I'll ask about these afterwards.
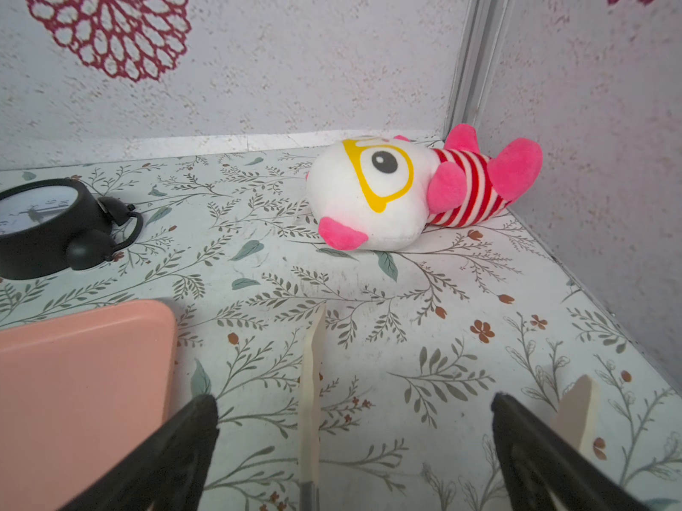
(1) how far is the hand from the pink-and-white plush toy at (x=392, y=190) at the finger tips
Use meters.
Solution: 0.149
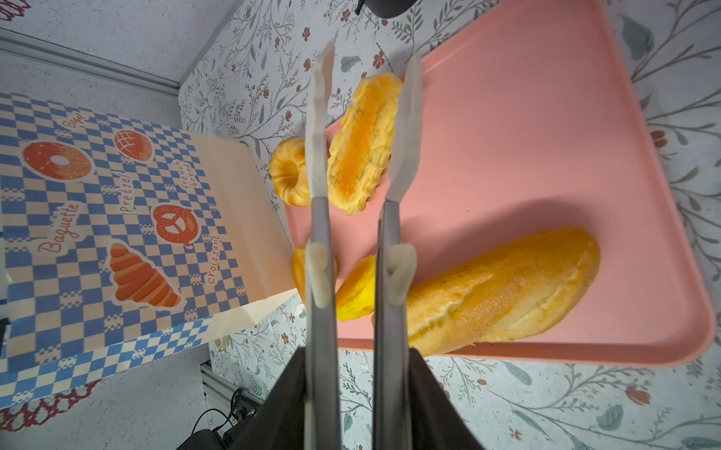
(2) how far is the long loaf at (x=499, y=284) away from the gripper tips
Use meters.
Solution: 0.129
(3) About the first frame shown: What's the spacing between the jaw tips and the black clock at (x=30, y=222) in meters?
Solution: 0.325
